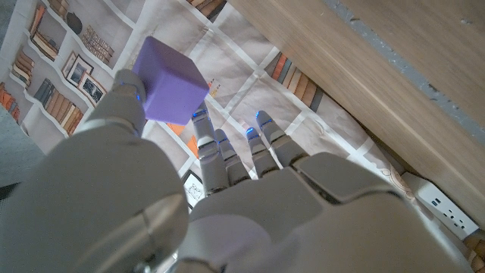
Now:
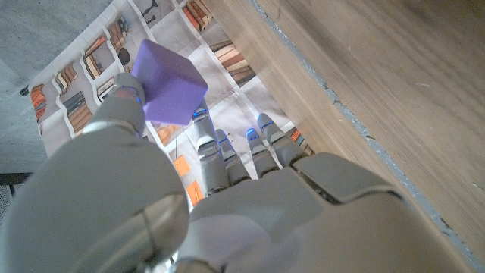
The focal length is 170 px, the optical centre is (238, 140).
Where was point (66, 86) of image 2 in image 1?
[27, 77]
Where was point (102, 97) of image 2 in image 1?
[71, 78]
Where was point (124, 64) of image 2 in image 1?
[79, 33]
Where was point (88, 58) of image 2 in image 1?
[36, 37]
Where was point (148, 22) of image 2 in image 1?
out of view
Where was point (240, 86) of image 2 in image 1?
[212, 20]
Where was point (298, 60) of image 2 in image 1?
out of view
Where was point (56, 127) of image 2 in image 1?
[39, 123]
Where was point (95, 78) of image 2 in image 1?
[54, 59]
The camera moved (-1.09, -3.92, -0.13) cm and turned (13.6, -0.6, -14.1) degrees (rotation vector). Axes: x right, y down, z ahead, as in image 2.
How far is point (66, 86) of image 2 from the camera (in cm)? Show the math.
In image 1: (27, 77)
Lens distortion: small, but non-square pixels can throw off triangulation
Estimated depth ≈ 71.4 cm
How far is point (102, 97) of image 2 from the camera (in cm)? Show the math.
In image 1: (71, 78)
Lens distortion: small, but non-square pixels can throw off triangulation
Estimated depth ≈ 66.2 cm
